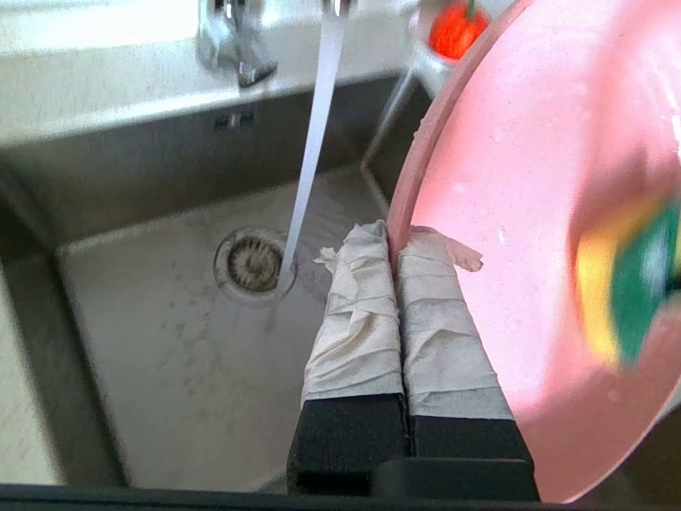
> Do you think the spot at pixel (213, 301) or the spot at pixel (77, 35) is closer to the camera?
spot at pixel (77, 35)
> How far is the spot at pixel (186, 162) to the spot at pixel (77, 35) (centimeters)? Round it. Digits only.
17
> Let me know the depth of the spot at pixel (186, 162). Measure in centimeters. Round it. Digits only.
57
